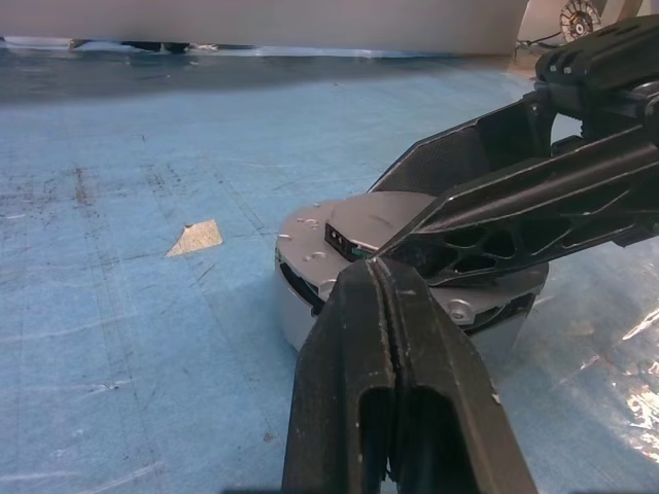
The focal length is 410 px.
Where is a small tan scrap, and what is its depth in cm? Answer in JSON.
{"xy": [197, 236], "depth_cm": 21.0}
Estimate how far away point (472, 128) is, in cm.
15.4
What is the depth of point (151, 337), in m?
0.151
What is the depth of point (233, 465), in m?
0.113
